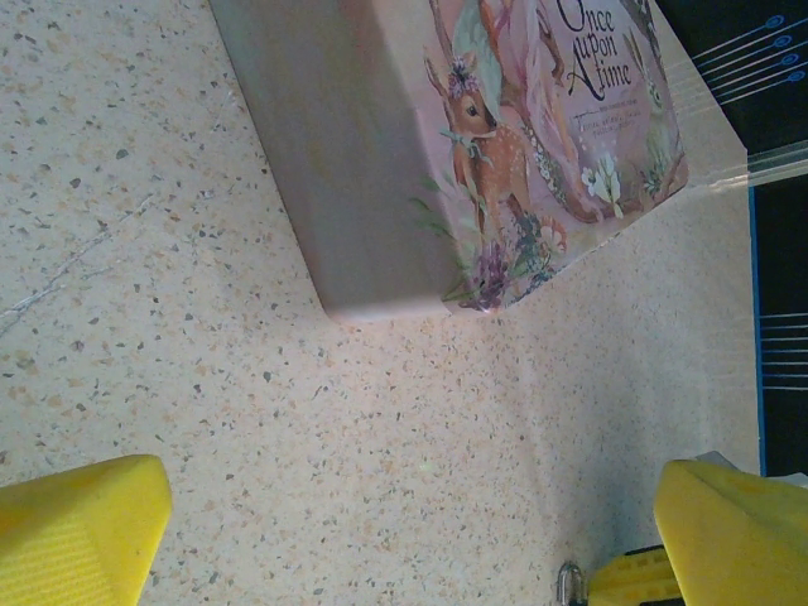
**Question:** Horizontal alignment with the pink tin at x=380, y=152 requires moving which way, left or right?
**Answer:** left

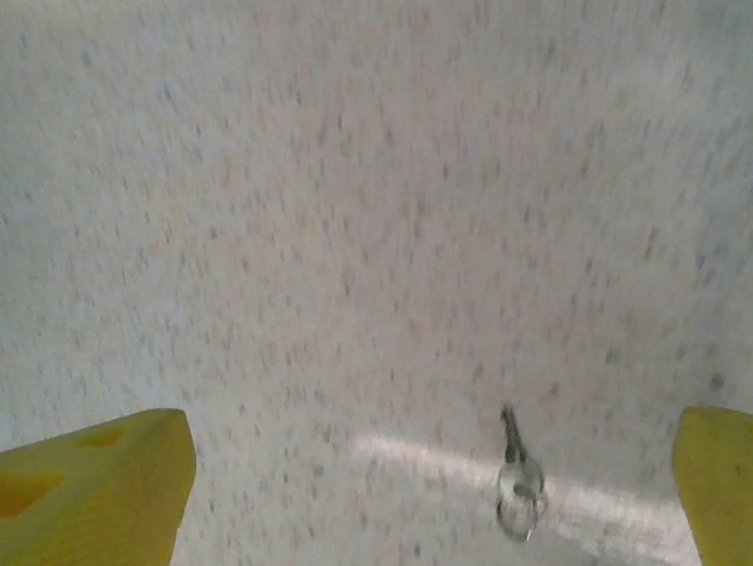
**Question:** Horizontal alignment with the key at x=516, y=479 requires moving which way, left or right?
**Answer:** right

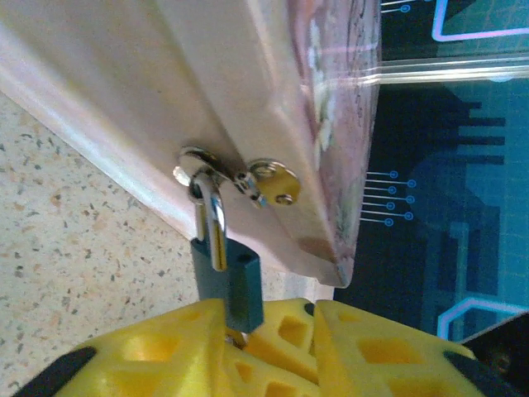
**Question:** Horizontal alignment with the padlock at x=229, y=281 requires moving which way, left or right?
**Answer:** left

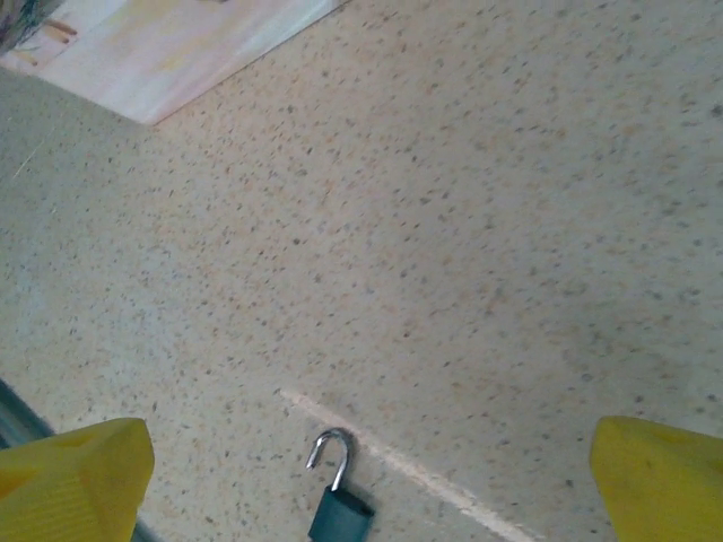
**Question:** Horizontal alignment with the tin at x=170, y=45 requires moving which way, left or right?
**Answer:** left

